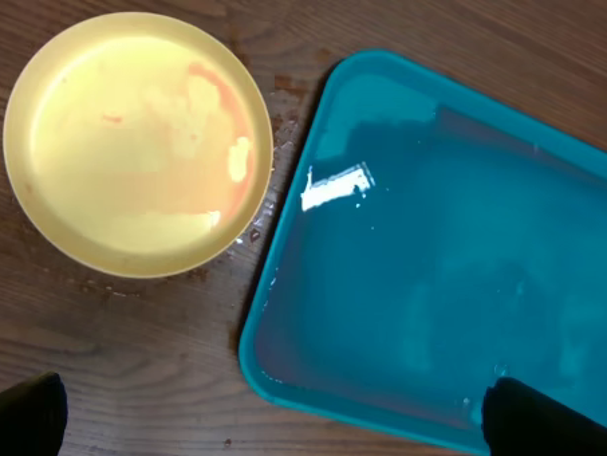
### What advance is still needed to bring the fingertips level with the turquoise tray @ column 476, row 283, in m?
Approximately 0.273 m.

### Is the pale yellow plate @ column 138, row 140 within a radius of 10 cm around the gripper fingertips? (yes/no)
No.

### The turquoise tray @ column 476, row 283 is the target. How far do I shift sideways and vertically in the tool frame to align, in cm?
Right by 18.4 cm / down by 13.8 cm.

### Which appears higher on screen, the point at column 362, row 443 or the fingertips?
The fingertips.

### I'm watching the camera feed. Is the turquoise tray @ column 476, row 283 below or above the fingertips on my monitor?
Above.

